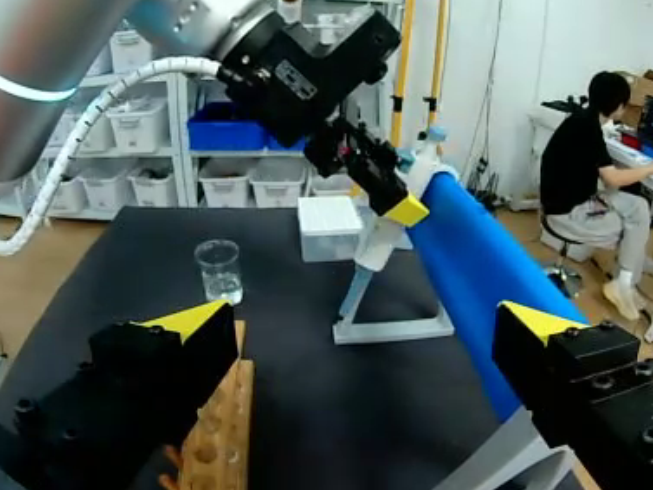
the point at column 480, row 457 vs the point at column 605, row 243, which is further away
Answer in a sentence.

It would be the point at column 605, row 243.

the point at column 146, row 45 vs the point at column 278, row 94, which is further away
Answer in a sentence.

It would be the point at column 146, row 45.

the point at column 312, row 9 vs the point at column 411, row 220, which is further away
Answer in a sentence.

It would be the point at column 312, row 9.

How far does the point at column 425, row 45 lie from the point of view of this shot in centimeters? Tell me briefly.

Depth: 205 centimeters.

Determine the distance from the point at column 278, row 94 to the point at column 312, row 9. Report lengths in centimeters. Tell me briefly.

Close to 194 centimeters.

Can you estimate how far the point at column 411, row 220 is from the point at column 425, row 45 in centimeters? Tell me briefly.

Just about 225 centimeters.

